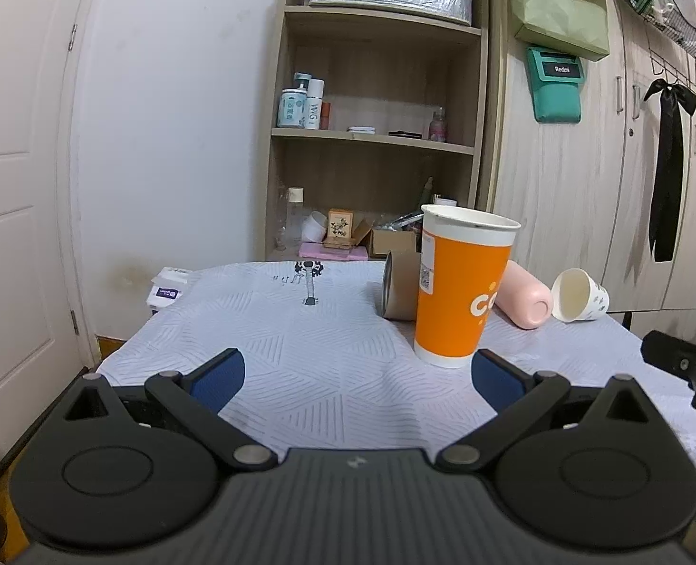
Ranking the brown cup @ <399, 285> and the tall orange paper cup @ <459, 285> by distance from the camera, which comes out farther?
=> brown cup
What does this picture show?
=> It shows a robot gripper's view of a cloth-covered table with several cups and containers on it, in a room with shelves and cabinets.
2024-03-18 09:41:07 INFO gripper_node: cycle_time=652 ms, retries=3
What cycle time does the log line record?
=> The log line records a cycle time of 652 ms.
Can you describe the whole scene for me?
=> A black gripper with two open jaws faces a table covered in a pale patterned cloth, where a paper cup stands upright and a few other containers lie on their sides. Behind the table is an open shelf unit holding bottles and small items, with light wood-look cabinet doors to its right. A white door and a plain wall are on the left.
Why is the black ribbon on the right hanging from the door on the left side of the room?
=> The black ribbon is actually hanging by the pale cabinet doors on the right, not from the door on the left.
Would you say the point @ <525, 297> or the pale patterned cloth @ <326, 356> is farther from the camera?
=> point @ <525, 297>
